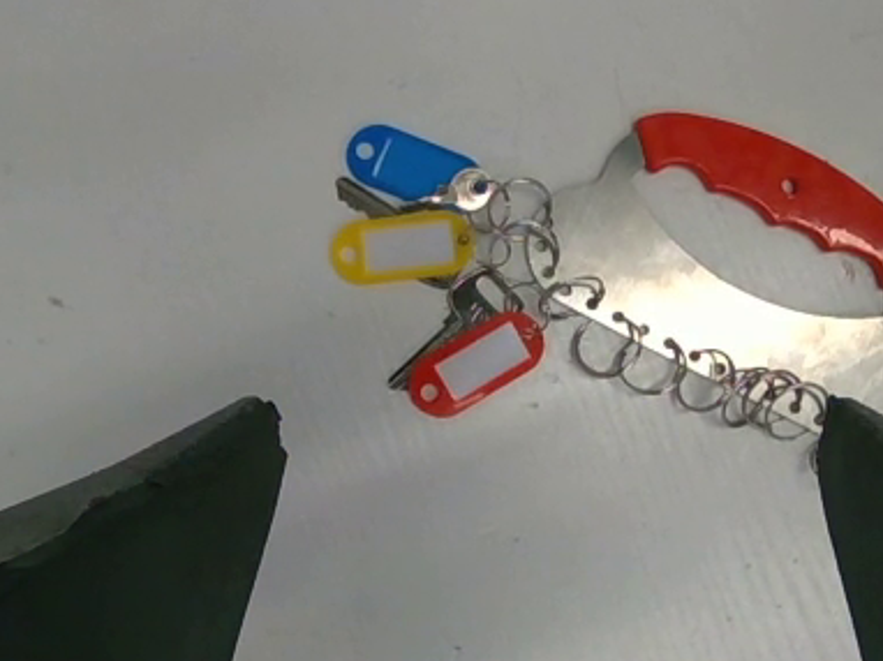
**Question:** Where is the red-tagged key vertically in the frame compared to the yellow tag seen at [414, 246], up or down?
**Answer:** down

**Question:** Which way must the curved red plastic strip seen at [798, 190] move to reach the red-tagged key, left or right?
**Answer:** left

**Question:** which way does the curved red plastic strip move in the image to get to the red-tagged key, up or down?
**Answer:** down

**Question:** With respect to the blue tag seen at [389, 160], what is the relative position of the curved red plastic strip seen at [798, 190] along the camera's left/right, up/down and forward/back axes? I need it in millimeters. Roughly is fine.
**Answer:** right: 144 mm, down: 9 mm, forward: 12 mm

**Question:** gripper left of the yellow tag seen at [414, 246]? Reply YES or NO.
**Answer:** NO

